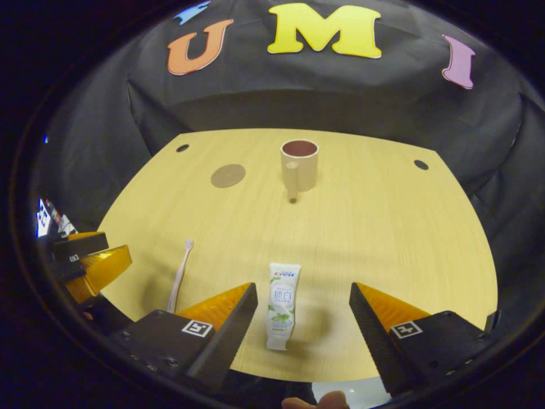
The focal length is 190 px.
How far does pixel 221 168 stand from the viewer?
47.8 centimetres

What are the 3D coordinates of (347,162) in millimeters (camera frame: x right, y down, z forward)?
(192, -125, 432)

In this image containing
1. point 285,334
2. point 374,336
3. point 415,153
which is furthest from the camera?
point 415,153

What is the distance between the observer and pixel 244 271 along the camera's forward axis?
271 mm

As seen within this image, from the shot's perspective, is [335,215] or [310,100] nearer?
[335,215]

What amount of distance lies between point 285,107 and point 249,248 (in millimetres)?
510

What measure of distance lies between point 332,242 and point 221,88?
25.46 inches

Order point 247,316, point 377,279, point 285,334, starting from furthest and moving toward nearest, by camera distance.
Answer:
point 377,279
point 285,334
point 247,316

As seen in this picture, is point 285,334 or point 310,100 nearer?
point 285,334

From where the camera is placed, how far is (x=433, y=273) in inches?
7.78

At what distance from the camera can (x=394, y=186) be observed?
1.157 ft

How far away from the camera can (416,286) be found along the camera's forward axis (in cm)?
19.4

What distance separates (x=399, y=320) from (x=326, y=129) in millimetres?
629

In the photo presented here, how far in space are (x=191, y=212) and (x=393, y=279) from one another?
0.419 metres

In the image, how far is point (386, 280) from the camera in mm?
217

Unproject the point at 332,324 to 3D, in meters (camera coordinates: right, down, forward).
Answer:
(0.075, 0.189, 0.189)

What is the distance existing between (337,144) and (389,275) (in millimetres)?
440

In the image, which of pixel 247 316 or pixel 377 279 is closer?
pixel 247 316

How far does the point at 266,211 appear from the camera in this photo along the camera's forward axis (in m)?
0.352

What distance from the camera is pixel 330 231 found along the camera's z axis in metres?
0.299

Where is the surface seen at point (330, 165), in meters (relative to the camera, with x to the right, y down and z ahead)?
(0.141, -0.112, 0.429)

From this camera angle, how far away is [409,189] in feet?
1.110

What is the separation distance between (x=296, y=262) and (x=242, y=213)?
153 mm
